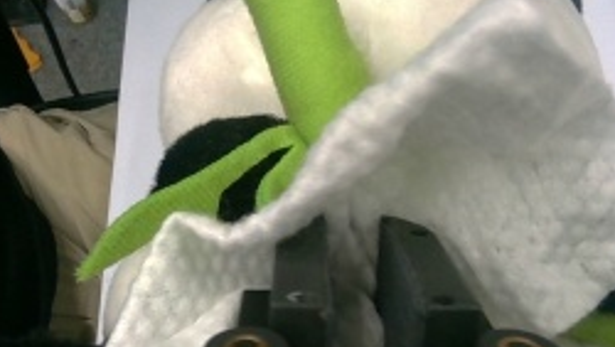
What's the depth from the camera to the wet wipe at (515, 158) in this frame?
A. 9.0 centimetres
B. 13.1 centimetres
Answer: A
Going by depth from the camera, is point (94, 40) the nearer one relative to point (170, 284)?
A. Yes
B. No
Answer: B
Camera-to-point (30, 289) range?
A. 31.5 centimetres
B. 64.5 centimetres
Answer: A
